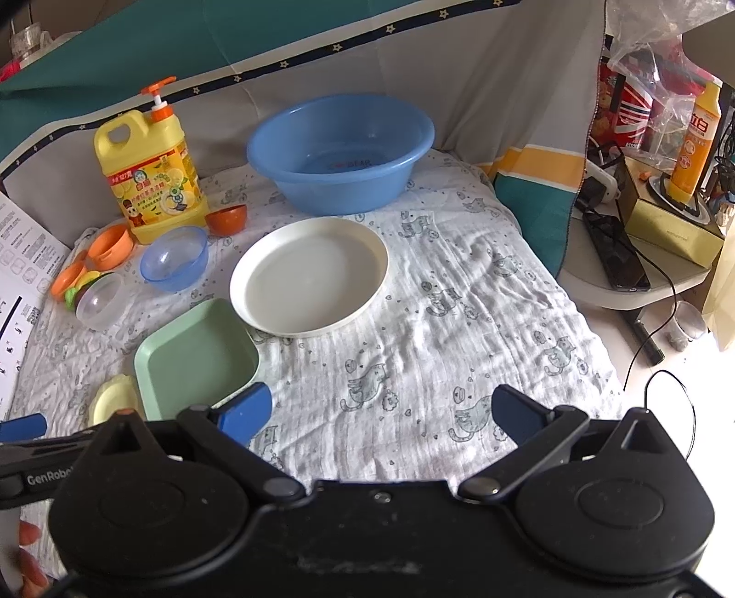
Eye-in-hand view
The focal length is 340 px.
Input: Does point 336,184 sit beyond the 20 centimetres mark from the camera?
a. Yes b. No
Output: a.
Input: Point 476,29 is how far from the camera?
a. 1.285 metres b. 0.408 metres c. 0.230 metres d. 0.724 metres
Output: b.
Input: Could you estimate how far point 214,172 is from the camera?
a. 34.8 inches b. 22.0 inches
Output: b.
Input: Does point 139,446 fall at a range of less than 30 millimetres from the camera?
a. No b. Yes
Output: a.
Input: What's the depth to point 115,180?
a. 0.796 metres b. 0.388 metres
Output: b.
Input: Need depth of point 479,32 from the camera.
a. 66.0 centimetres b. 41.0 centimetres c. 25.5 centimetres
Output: b.
